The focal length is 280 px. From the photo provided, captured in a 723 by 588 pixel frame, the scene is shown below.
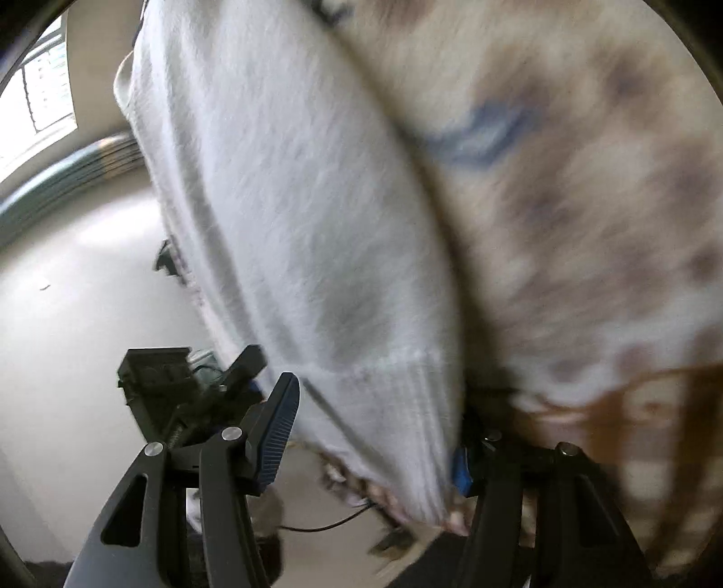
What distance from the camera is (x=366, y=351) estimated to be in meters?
0.099

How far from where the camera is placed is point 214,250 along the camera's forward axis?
6.27 inches

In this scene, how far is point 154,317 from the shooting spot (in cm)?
144.1

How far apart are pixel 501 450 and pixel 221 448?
3.50 inches

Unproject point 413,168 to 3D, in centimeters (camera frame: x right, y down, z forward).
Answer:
(1.3, -3.9, 7.0)

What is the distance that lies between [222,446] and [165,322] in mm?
1889

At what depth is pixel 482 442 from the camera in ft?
0.264

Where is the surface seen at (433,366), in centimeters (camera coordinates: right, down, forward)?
(2.1, 1.8, 8.4)

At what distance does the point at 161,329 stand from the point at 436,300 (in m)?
1.933

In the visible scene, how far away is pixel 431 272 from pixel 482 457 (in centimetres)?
6.1

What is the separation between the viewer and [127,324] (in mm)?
1347

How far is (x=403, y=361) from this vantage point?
90 millimetres

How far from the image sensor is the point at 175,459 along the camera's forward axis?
66 mm

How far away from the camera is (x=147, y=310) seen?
1426 millimetres

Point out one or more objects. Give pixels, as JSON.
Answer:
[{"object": "blanket", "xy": [588, 226]}]
